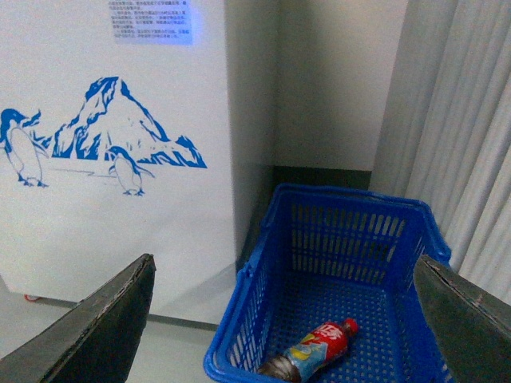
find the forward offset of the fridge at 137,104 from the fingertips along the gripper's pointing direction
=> 340 millimetres
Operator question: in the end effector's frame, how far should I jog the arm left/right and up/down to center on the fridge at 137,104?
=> left: 163 millimetres and down: 34 millimetres
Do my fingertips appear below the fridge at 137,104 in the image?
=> yes
